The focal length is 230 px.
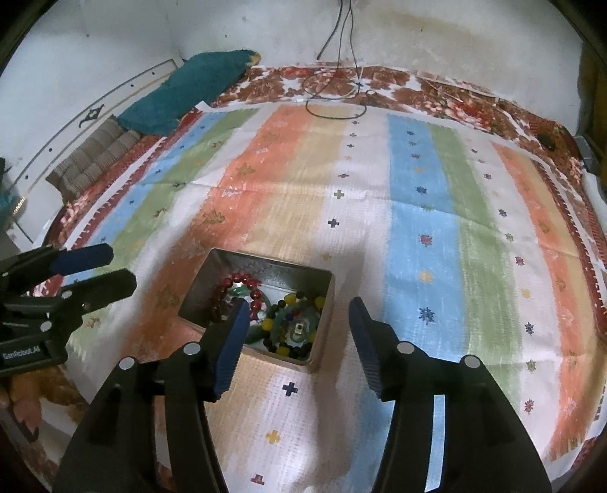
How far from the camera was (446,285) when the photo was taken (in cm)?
26.0

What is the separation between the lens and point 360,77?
0.687m

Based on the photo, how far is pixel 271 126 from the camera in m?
0.538

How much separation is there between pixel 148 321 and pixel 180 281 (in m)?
0.075

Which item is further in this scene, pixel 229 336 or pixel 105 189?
pixel 105 189

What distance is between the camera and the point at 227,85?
75.5 centimetres

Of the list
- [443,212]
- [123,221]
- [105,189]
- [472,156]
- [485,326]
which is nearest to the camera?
[485,326]

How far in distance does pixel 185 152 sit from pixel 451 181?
627 millimetres

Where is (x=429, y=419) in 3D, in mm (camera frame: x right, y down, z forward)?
(34, 46, 43)

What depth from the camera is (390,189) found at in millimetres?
366

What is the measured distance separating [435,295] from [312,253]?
0.559 feet

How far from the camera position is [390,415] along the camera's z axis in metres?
0.179

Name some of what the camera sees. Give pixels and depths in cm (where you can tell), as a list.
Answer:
- red bead bracelet [246, 280]
- cloth [425, 212]: 32.3 cm

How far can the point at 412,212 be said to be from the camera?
0.324 meters

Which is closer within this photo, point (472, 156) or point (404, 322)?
point (404, 322)

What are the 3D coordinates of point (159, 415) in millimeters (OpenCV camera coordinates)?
(-164, 192, 177)

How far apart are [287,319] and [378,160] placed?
341mm

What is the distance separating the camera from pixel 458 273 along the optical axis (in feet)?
0.881
